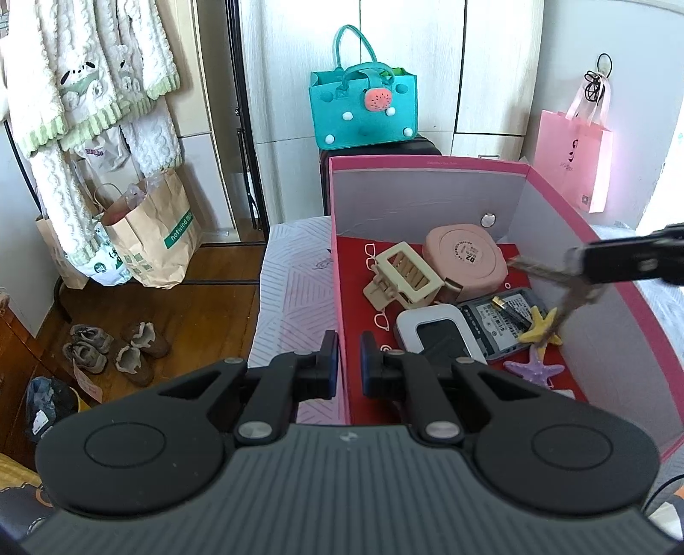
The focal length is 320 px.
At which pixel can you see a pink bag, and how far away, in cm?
(573,157), 76.5 cm

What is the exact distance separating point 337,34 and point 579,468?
1019 mm

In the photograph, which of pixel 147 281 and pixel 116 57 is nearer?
pixel 116 57

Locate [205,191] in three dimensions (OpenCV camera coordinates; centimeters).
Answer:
(-55.0, -28.9, 115.3)

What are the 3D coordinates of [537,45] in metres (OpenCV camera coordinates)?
(0.708, -0.815, 0.810)

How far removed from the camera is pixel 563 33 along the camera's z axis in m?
0.70

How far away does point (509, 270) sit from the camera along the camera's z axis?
0.977ft

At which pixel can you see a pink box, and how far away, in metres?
[429, 161], 0.276 metres

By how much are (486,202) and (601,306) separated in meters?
0.16

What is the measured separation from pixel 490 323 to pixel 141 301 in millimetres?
1312

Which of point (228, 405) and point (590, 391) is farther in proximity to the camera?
point (590, 391)

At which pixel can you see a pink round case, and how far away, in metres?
(463, 258), 0.264 metres

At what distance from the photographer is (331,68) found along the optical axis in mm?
836

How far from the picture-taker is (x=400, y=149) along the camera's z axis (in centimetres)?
87.0

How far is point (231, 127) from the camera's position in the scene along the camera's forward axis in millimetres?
1110

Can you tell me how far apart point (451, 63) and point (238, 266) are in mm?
1110

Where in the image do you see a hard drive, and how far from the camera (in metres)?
(505, 322), 0.245 metres

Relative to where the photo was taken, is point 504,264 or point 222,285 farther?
point 222,285

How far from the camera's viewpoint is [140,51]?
0.62 m

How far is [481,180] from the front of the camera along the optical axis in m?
0.29

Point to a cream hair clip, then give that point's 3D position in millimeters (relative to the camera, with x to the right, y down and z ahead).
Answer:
(404, 275), at (48, 9, 259)

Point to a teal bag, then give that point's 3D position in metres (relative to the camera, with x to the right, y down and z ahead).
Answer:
(364, 109), at (0.048, -0.412, 0.775)

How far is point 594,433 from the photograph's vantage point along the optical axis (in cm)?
4.7
